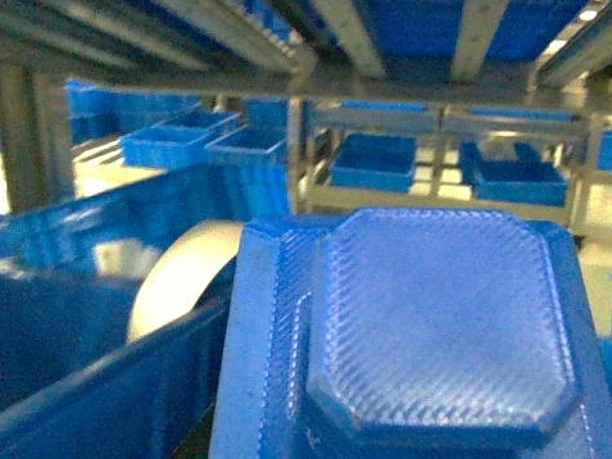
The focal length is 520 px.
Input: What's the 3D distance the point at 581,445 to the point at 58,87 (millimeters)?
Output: Roughly 983 mm.
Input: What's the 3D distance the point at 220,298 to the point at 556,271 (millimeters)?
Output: Roughly 574 mm.
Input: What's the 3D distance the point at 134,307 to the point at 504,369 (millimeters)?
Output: Roughly 603 mm.
